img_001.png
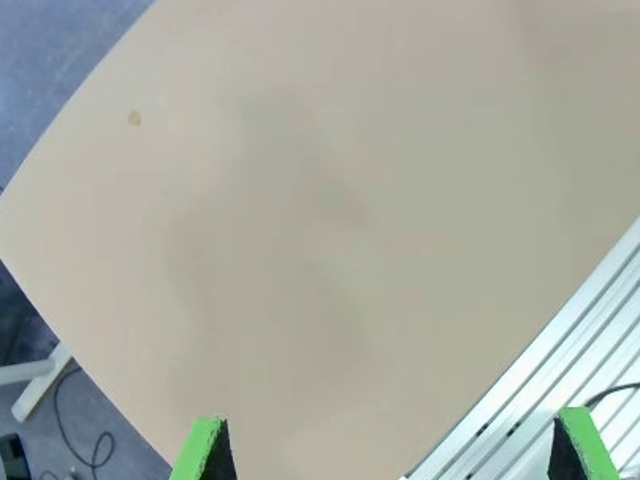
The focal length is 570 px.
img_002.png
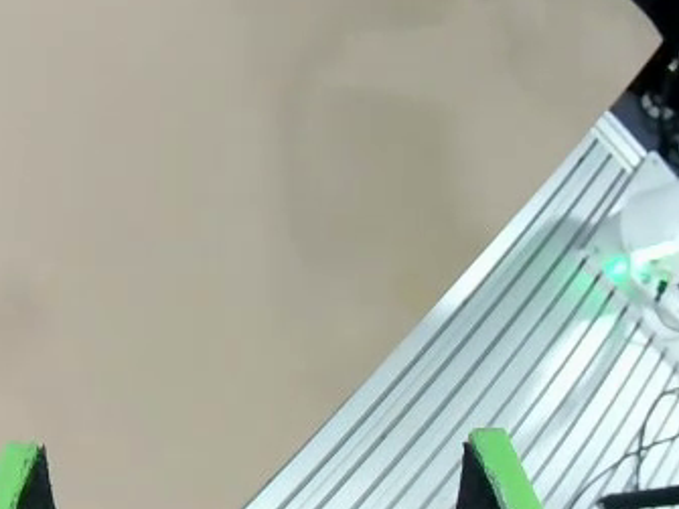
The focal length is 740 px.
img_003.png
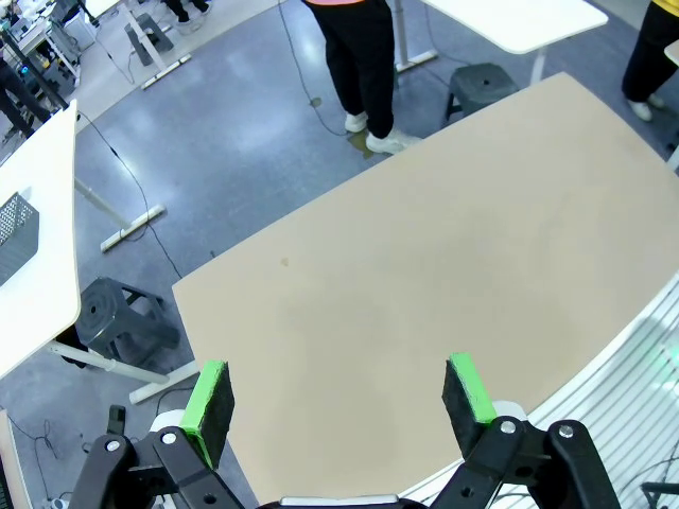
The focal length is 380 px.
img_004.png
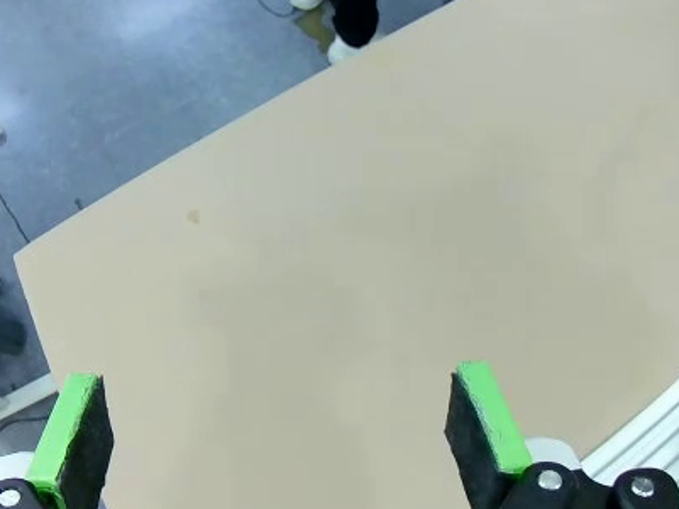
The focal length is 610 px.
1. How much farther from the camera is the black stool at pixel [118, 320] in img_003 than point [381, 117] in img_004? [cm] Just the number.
63.6
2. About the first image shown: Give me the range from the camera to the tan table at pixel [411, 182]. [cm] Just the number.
58.4
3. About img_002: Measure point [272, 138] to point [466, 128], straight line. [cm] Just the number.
22.2
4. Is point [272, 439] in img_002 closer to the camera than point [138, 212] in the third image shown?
yes
